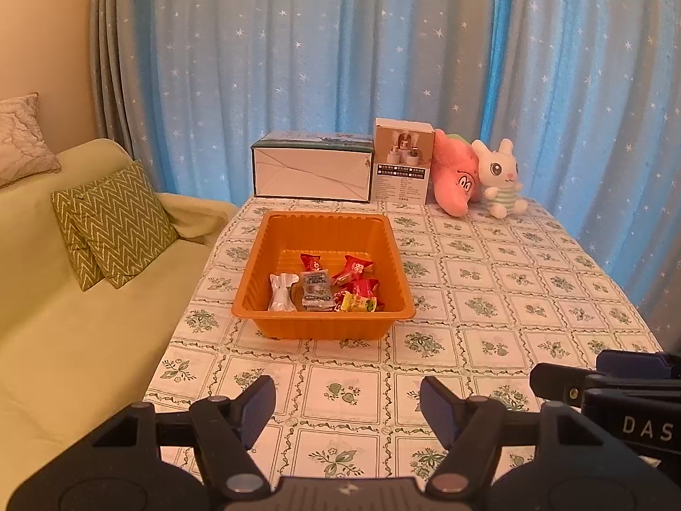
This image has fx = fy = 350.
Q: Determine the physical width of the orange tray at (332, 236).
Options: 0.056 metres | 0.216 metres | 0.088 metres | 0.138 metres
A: 0.216 metres
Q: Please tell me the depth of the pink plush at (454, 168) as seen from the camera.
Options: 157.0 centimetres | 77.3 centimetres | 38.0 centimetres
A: 77.3 centimetres
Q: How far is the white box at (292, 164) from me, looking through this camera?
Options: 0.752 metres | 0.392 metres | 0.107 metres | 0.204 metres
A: 0.752 metres
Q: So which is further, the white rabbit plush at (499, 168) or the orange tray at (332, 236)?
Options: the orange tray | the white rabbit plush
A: the white rabbit plush
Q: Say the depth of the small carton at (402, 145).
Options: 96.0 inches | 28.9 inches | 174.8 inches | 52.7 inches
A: 28.9 inches
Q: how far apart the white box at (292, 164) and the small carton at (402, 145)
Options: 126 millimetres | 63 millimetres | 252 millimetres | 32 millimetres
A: 252 millimetres
